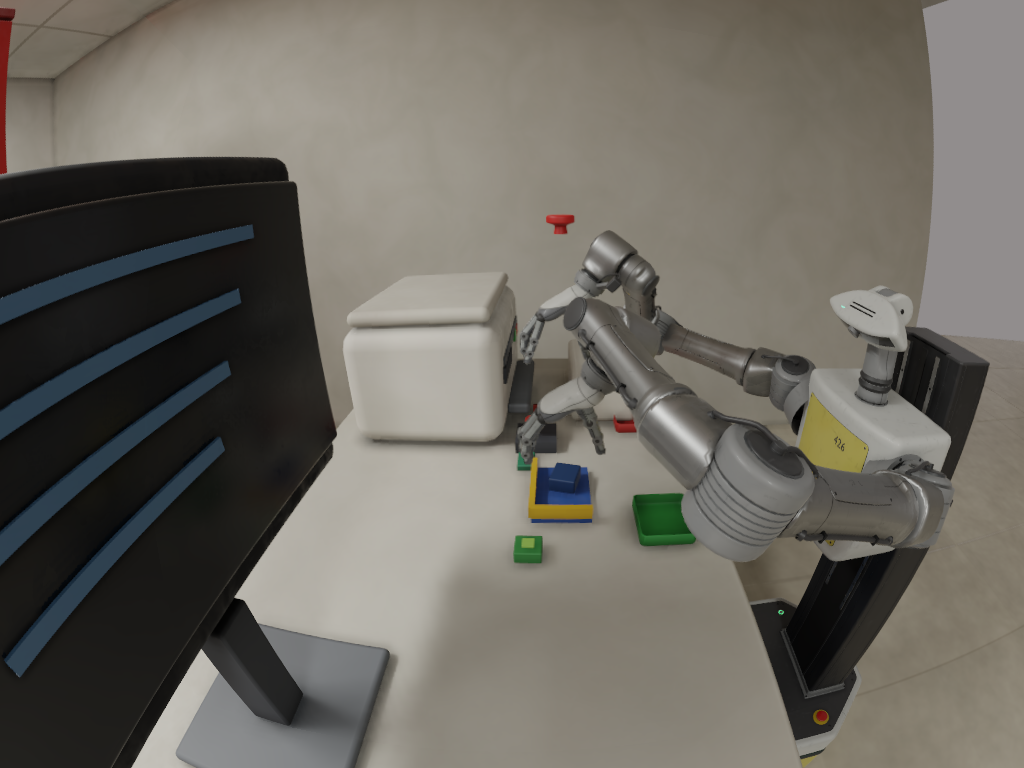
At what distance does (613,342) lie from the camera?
0.55 metres

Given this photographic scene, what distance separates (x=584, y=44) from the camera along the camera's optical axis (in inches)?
77.10

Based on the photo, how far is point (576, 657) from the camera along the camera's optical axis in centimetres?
59.7

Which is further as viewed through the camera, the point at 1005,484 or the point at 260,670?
the point at 1005,484

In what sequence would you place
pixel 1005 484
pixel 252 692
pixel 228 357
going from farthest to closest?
pixel 1005 484, pixel 252 692, pixel 228 357

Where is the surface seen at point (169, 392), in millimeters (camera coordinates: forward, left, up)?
(313, 281, -7)

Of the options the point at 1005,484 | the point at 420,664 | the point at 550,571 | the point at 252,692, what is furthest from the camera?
the point at 1005,484

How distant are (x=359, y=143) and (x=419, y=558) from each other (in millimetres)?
2292

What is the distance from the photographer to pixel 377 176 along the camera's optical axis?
7.634ft

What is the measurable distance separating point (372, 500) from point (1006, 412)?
491.7cm

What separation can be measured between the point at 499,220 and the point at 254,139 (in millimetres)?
1605

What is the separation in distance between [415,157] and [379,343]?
1652 millimetres

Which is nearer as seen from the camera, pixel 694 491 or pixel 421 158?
pixel 694 491

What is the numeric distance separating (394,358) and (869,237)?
110.73 inches

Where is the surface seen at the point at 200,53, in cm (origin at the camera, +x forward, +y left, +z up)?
(200.7, 200.8, 213.1)

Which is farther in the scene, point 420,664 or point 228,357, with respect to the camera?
point 420,664

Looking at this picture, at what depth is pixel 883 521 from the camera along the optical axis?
39.5 centimetres

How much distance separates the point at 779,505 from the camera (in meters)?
0.33

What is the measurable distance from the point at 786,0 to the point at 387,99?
2350 millimetres

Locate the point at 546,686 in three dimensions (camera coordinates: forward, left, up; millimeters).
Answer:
(554, -48, -419)

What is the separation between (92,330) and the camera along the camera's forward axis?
23.0cm

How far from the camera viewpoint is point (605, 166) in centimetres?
222.1

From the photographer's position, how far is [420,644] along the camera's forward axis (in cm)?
62.7
